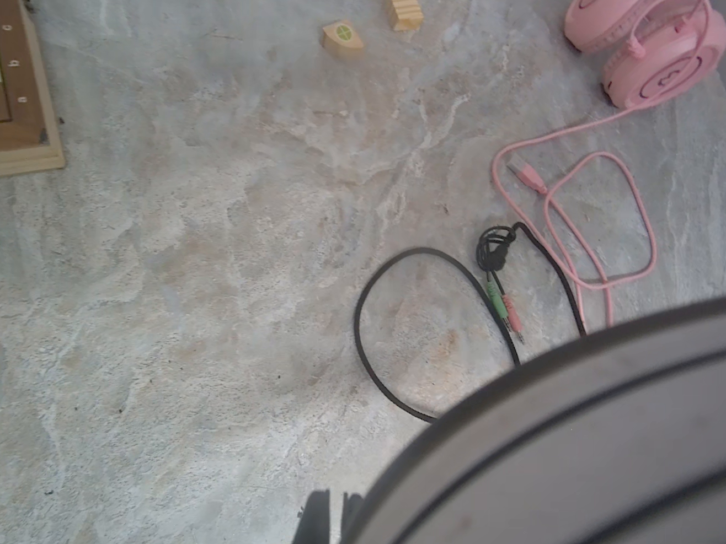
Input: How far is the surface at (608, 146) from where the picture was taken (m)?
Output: 0.479m
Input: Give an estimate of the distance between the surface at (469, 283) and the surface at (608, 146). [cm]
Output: 26.8cm
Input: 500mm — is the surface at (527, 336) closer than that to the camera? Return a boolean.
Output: true
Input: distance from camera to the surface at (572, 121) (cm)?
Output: 46.7cm
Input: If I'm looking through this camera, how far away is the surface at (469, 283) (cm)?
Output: 36.1cm
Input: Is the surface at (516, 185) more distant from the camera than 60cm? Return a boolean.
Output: false
